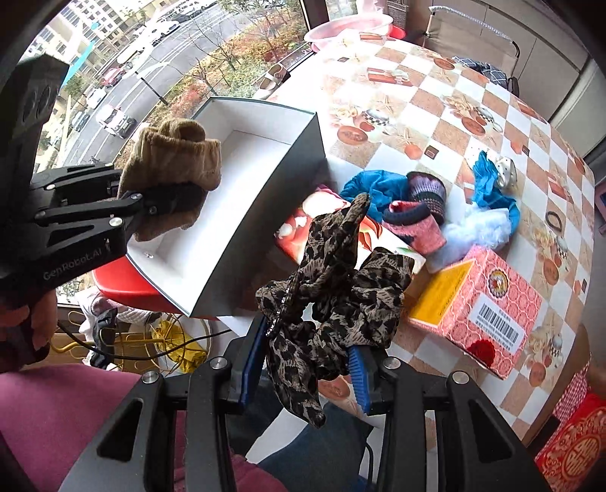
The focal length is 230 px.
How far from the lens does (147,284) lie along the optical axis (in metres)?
0.470

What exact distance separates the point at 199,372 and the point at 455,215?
353 mm

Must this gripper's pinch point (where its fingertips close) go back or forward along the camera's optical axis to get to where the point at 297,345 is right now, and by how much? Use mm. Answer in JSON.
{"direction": "back", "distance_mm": 35}

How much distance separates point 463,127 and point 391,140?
159 mm

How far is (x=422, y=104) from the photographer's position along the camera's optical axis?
12.90 inches

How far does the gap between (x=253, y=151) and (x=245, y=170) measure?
40 mm

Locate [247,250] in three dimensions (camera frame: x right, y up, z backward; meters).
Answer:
(-0.069, 0.009, -0.273)

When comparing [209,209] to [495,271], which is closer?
[495,271]

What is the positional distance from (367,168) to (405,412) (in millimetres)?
335

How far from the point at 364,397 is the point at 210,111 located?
16.76 inches

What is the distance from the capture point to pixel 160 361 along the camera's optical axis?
0.875m

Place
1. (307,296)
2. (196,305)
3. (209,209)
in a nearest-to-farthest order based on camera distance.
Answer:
(307,296), (196,305), (209,209)

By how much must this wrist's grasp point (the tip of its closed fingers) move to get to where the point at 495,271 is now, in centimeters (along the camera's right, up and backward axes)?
(14.1, 2.7, -0.3)

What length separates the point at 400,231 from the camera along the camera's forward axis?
236mm

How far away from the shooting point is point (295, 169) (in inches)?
10.90

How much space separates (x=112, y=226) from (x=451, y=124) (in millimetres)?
480

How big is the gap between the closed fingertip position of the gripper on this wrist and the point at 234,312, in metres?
0.220

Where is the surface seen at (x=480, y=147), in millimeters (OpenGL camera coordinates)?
(310, 198, -293)

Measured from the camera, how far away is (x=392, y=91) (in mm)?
344

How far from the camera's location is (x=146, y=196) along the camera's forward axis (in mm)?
108

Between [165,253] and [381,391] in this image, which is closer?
[381,391]

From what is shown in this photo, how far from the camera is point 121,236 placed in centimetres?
8.2

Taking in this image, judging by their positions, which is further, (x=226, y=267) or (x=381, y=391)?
(x=226, y=267)

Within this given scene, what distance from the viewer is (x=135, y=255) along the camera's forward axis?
11.06 inches

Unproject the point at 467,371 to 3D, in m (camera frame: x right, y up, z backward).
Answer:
(0.229, -0.160, -0.242)

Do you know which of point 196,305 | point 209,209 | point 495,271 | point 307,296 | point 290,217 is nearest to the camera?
point 307,296

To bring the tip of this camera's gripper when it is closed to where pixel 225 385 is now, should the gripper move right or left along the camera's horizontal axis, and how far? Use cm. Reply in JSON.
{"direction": "left", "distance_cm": 2.8}
